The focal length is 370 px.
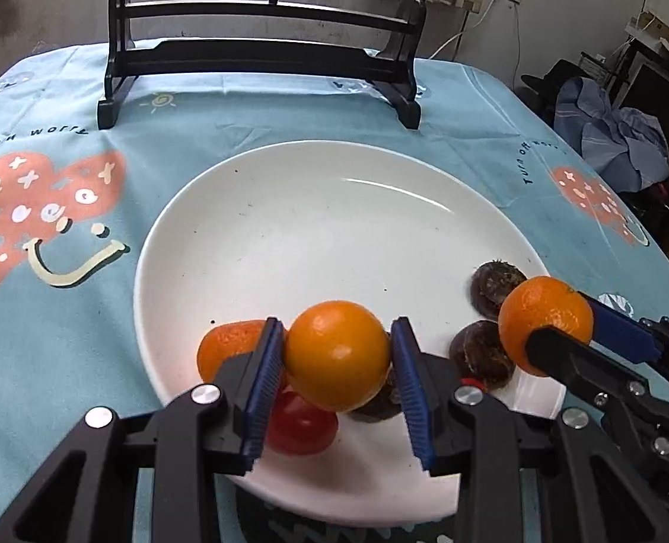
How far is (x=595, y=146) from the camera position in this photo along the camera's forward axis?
0.81 m

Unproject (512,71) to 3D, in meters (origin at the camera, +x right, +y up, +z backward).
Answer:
(0.661, 0.716, -1.074)

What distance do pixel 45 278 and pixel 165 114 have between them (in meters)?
0.21

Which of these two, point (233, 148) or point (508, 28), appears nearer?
point (233, 148)

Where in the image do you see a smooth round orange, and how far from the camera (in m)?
[338,356], 0.111 m

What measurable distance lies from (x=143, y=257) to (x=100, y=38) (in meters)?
0.97

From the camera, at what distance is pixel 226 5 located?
0.29 meters

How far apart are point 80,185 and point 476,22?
119.1 cm

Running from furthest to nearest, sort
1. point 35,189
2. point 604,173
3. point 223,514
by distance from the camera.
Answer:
point 604,173 > point 35,189 > point 223,514

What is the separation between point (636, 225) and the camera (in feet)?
1.23

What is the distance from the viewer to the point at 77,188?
224mm

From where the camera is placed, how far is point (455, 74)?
21.87 inches

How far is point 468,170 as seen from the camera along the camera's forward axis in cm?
35.0

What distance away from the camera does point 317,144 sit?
265mm

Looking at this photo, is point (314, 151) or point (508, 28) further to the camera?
point (508, 28)

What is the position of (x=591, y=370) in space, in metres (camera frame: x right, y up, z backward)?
(0.091, -0.038, -0.103)

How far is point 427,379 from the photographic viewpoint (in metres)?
0.09

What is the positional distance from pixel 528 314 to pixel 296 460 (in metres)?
0.12

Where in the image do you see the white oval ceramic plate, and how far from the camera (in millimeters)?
(311, 224), 251 millimeters
